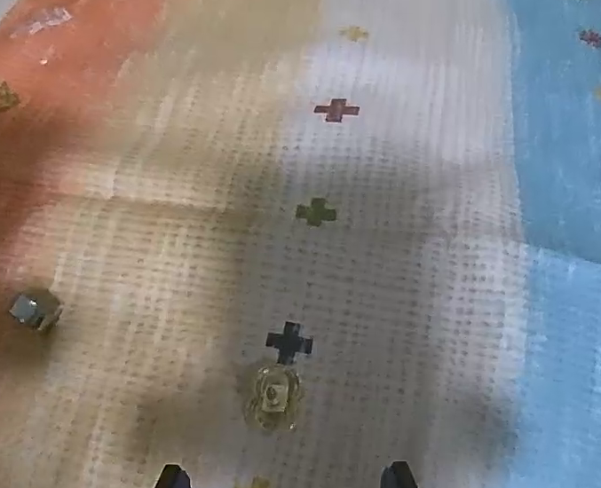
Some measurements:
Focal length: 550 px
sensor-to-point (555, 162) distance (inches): 9.2
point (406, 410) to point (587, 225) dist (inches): 4.6
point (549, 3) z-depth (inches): 12.0
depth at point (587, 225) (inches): 8.4
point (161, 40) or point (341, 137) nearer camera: point (341, 137)
